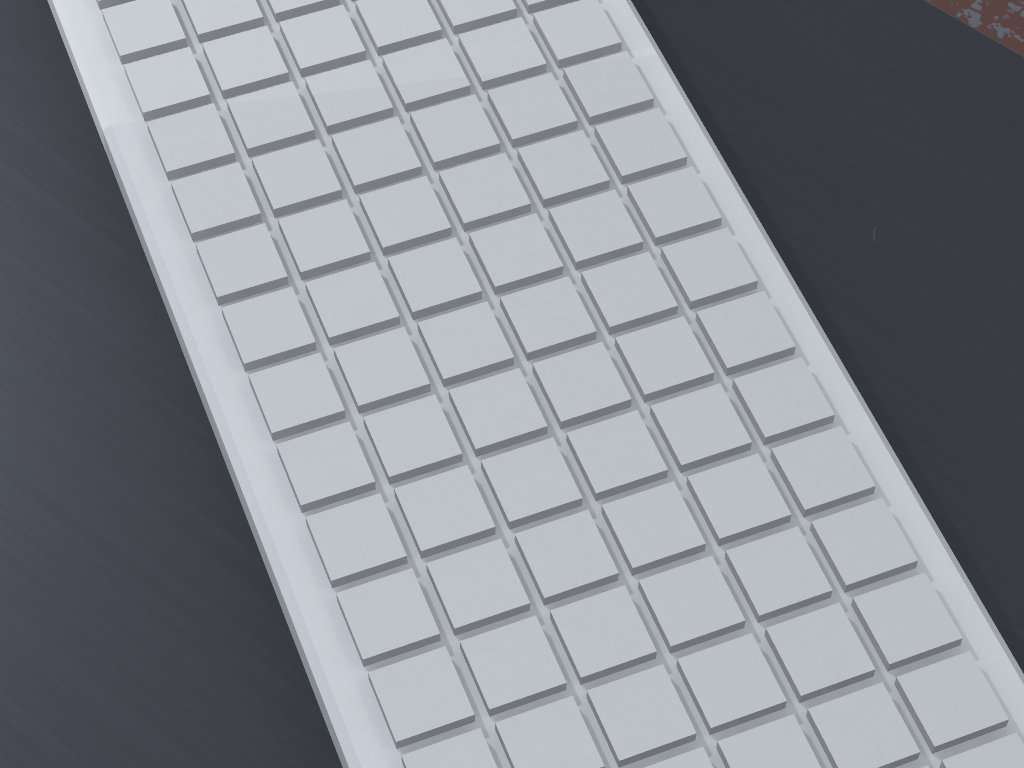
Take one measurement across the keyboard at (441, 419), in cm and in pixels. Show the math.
Real span ~ 13.0 cm
Endpoints: (239, 498), (795, 283)
Apparent span = sqrt((795 - 239)**2 + (498 - 283)**2) = 596 px
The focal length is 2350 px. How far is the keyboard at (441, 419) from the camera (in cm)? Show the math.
Distance from the camera = focal length * real span / apparent span = 2350 * 13.0 / 596 = 51.3 cm
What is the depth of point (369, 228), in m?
0.523
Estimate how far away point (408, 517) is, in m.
0.475
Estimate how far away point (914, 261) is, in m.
0.536
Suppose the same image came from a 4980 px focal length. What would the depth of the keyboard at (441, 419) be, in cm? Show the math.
Distance from the camera = focal length * real span / apparent span = 4980 * 13.0 / 596 = 108.6 cm
